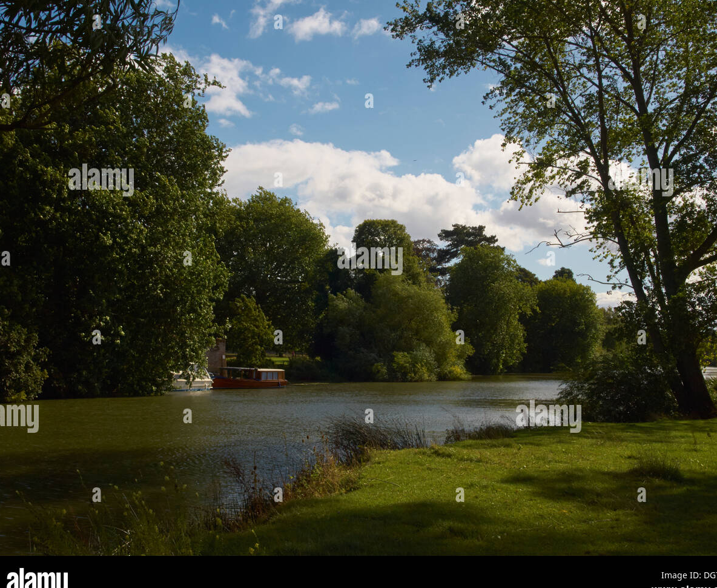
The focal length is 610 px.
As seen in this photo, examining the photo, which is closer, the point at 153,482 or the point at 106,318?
the point at 153,482

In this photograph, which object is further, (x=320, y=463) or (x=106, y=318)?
(x=106, y=318)

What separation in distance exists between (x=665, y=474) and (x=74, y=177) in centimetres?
3008

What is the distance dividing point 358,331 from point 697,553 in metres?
52.2

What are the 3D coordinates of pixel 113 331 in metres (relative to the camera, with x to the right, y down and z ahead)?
(-13.01, 2.01, 32.71)

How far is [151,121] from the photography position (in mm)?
36103

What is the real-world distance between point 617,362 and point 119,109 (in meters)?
29.5

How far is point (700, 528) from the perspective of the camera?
23.4 ft

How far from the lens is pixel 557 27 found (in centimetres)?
2145

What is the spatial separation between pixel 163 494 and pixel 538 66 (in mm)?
19336

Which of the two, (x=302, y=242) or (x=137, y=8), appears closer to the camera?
(x=137, y=8)

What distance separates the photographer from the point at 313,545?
6.70 meters

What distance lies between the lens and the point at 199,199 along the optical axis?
3710 cm

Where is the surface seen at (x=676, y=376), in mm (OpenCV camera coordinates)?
(11134, 2873, 21183)

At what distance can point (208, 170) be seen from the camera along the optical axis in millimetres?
38451

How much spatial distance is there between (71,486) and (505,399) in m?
27.9

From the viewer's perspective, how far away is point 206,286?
35.9 meters

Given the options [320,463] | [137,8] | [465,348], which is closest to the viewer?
[137,8]

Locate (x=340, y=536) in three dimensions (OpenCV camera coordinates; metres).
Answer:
(-0.20, 2.78, 7.03)

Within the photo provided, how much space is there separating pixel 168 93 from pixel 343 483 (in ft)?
104

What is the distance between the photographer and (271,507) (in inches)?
369

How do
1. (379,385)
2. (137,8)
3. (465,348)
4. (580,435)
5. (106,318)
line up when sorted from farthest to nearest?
(465,348) > (379,385) > (106,318) > (580,435) > (137,8)

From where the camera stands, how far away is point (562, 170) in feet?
76.7
